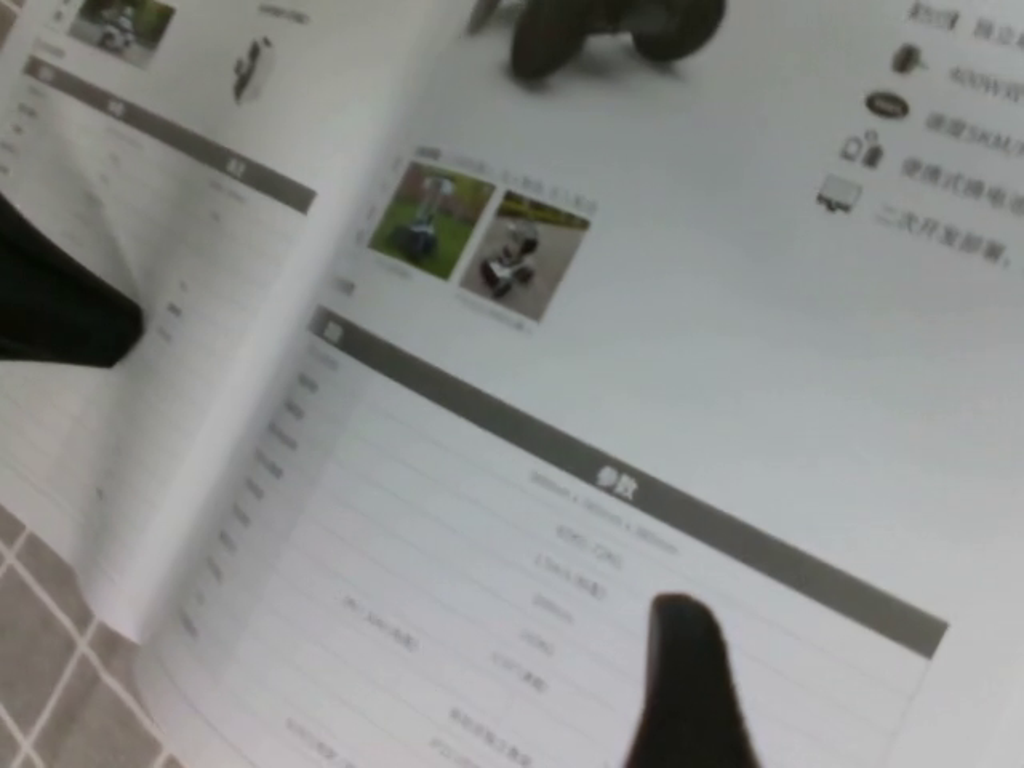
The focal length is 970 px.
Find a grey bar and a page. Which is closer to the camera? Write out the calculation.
Grey bar: pixel (837, 591), depth ≈ 19.3 cm
Page: pixel (663, 328), depth ≈ 21.7 cm
Depths: 19.3 < 21.7
Closer to the camera: grey bar
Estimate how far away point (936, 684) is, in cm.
18.4
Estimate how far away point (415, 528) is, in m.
0.23
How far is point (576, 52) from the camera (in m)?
0.24
